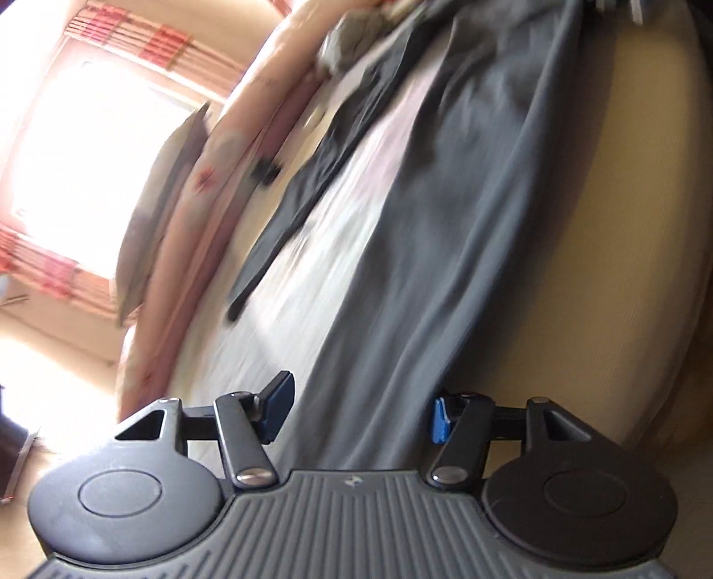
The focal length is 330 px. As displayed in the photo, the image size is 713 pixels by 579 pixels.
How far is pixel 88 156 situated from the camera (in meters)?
1.847

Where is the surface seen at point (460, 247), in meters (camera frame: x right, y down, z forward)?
(0.056, -0.028, 0.168)

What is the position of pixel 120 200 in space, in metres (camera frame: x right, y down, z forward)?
(-1.873, -0.808, 2.114)

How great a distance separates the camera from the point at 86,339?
1994mm

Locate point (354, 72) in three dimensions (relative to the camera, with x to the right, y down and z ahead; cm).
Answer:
(0.2, -46.0, 55.6)

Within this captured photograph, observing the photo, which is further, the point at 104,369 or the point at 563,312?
the point at 104,369

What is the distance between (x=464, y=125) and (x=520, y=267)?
12.1cm

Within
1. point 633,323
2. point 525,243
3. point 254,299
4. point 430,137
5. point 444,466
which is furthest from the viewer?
point 254,299

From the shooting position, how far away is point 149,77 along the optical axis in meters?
1.749

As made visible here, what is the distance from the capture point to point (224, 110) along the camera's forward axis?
2.726ft

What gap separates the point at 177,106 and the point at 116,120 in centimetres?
53.3

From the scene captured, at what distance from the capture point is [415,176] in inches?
8.59

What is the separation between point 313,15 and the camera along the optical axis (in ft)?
2.373

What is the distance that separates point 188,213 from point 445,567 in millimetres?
937

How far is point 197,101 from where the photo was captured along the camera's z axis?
2015 millimetres

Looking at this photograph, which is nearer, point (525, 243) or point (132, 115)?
point (525, 243)

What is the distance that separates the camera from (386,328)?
19.3cm

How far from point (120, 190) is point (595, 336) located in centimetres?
293.5

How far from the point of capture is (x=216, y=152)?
0.772 m

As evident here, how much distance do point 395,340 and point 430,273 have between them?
0.137 feet

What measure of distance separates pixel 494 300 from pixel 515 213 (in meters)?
0.041

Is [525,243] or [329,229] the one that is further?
[329,229]

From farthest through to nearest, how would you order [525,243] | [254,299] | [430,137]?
[254,299], [430,137], [525,243]
